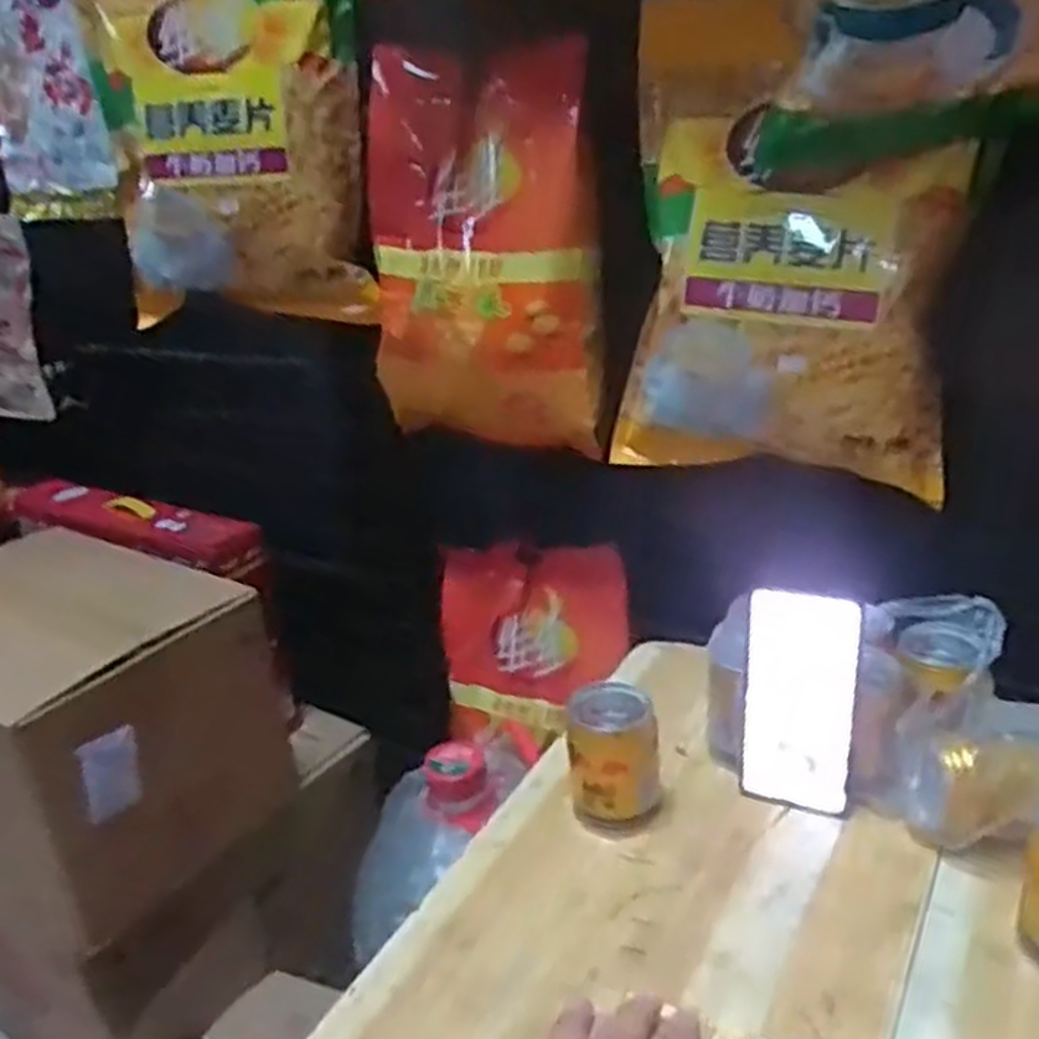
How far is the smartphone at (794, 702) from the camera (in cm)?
68.9
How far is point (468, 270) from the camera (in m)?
0.86
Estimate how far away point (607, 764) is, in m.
0.67
